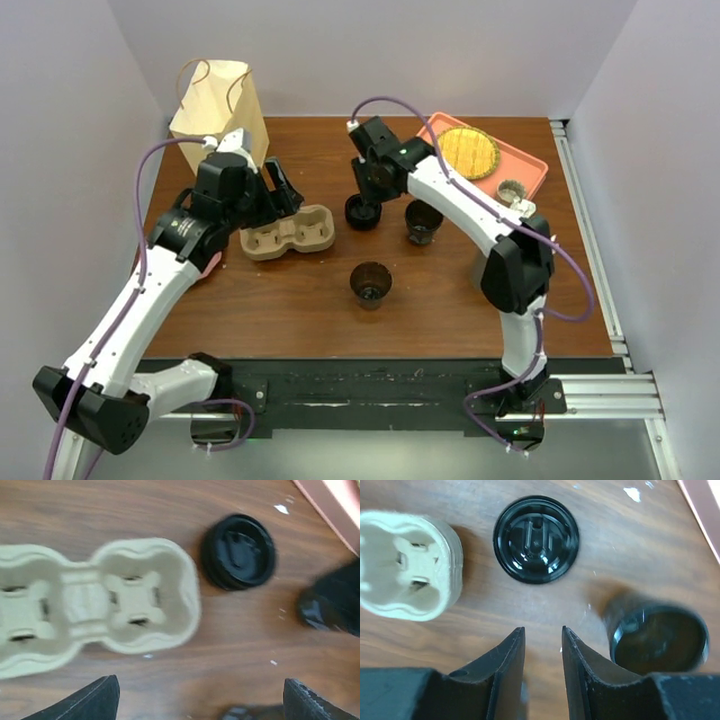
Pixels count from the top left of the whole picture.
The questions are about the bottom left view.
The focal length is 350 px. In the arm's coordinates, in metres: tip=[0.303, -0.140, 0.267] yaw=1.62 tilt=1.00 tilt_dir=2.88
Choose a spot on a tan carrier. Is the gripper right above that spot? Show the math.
Tan carrier: at (61, 606)
Where the gripper would land: (103, 667)
Error right in the image ≈ -0.047 m
Error up in the image ≈ 0.054 m
Image right, in the arm's axes = (cos(yaw), sin(yaw)) = (cos(1.62), sin(1.62)) = (-0.049, 0.999)
Image up, in the arm's axes = (-sin(yaw), cos(yaw)) = (-0.999, -0.049)
Move = error right × image right + error up × image up = -0.047 × (-0.049, 0.999) + 0.054 × (-0.999, -0.049) = (-0.052, -0.050) m
Target = tip + move = (0.303, -0.140) + (-0.052, -0.050) = (0.251, -0.190) m
Length of the move = √((-0.052)² + (-0.050)²) = 0.072 m
Lined up (within 0.02 m)? 0.072 ≥ 0.02, so no
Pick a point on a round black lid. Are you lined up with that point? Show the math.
Round black lid: at (238, 564)
Where the gripper would land: (103, 667)
Error right in the image ≈ 0.149 m
Error up in the image ≈ 0.125 m
Image right, in the arm's axes = (cos(yaw), sin(yaw)) = (cos(1.62), sin(1.62)) = (-0.049, 0.999)
Image up, in the arm's axes = (-sin(yaw), cos(yaw)) = (-0.999, -0.049)
Move = error right × image right + error up × image up = 0.149 × (-0.049, 0.999) + 0.125 × (-0.999, -0.049) = (-0.132, 0.143) m
Target = tip + move = (0.303, -0.140) + (-0.132, 0.143) = (0.171, 0.003) m
Length of the move = √((-0.132)² + 0.143²) = 0.195 m
Lined up (within 0.02 m)? 0.195 ≥ 0.02, so no
